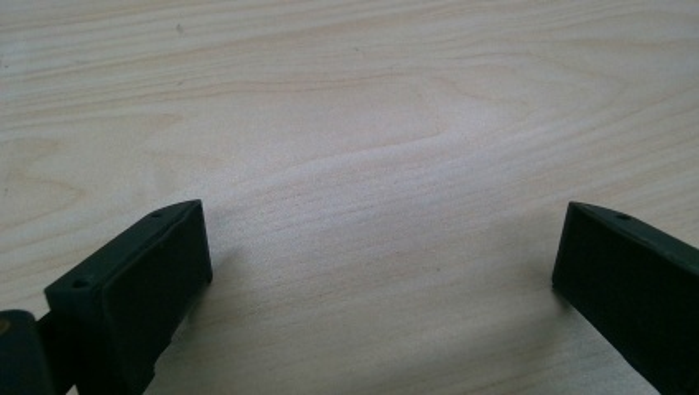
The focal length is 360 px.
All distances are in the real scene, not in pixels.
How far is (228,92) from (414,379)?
0.11 meters

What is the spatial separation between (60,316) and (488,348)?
0.300ft

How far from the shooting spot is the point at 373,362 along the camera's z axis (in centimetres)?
9.0

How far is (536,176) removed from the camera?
0.371 feet

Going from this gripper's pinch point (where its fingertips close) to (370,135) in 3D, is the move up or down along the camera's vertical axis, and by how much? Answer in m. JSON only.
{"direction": "up", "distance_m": 0.028}

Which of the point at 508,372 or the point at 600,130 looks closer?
the point at 508,372

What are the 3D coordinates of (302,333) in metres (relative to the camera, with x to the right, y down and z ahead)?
(-0.012, 0.036, 0.094)

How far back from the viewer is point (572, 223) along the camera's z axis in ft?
0.25

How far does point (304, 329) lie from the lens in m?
0.09

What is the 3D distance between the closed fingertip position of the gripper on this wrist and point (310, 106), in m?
0.05

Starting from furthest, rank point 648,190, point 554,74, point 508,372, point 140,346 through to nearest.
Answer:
point 554,74
point 648,190
point 508,372
point 140,346

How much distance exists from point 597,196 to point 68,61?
0.632 feet

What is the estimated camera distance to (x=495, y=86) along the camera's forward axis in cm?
12.9

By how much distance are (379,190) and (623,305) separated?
0.07 m

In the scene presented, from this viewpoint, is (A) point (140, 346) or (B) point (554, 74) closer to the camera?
(A) point (140, 346)

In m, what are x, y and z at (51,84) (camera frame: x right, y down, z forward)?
(-0.110, -0.042, 0.131)

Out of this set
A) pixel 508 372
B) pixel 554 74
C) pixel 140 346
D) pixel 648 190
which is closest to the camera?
pixel 140 346

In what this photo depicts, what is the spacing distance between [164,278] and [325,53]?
100 mm

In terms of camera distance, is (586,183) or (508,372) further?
(586,183)

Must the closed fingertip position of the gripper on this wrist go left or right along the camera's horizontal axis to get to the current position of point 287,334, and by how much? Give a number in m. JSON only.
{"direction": "left", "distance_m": 0.026}

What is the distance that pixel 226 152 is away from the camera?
0.386ft

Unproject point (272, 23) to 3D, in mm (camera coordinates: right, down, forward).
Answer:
(-31, -70, 143)

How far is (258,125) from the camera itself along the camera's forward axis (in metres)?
0.12

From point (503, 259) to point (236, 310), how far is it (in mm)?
76

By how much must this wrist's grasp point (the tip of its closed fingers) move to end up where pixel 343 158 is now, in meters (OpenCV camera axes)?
(-0.012, -0.020, 0.003)

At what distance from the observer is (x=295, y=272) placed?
10.1 cm

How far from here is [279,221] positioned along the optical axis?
107 millimetres
